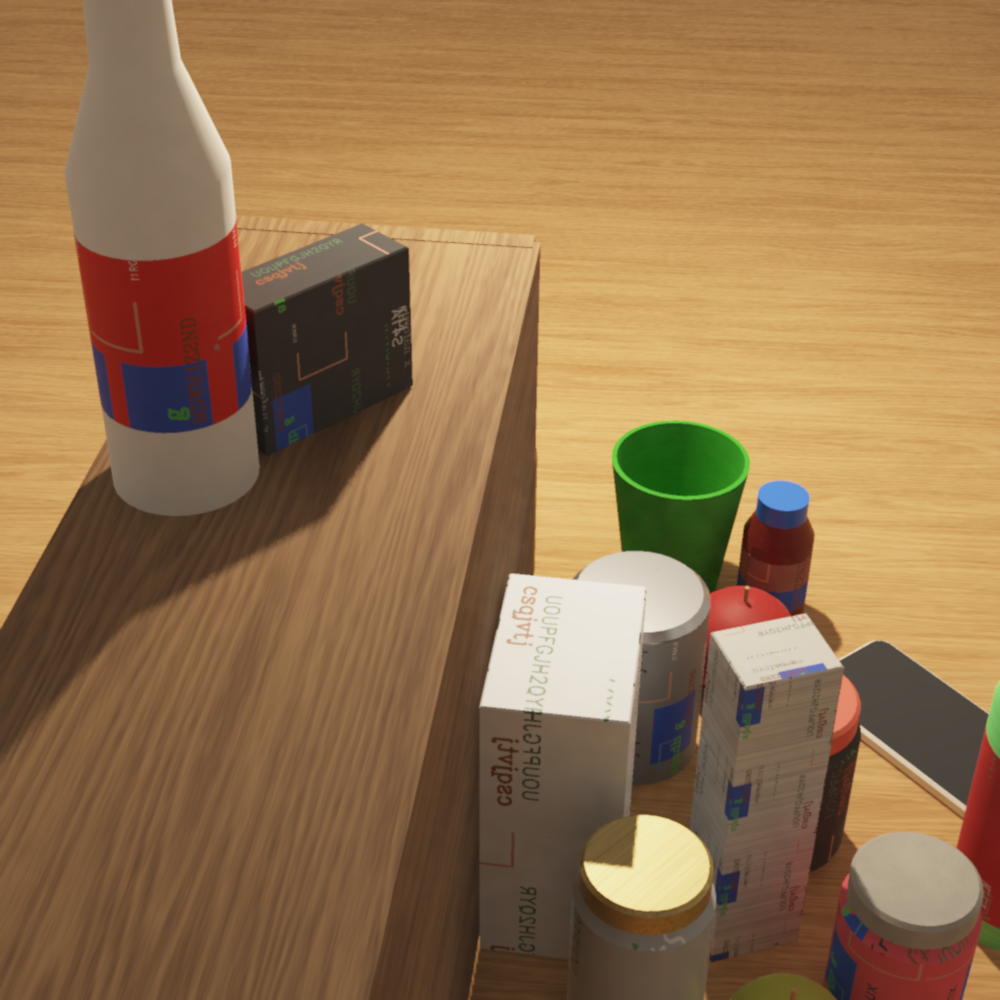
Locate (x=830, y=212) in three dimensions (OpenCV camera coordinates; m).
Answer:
(0.287, -0.250, 1.470)

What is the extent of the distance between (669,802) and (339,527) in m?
0.319

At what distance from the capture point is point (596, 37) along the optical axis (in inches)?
70.69

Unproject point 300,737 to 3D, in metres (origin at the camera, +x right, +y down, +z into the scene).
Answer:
(-0.068, 0.081, 0.577)

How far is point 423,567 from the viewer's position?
2.141 feet

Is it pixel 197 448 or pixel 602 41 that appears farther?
pixel 602 41

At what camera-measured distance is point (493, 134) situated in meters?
1.595

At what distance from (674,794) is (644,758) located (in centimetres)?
3.1

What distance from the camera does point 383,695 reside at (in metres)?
0.595

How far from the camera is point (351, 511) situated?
2.236ft

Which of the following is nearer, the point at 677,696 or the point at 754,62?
the point at 677,696

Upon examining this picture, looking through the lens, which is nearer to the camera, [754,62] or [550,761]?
[550,761]

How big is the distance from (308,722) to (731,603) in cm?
41.6

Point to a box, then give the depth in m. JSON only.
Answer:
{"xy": [327, 333], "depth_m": 0.704}

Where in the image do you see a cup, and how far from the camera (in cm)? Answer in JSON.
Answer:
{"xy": [679, 472], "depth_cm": 105.0}

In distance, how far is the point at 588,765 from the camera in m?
0.743

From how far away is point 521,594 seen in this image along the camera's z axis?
793 millimetres

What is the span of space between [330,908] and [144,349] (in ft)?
0.752

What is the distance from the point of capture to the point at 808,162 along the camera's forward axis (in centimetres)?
155.1
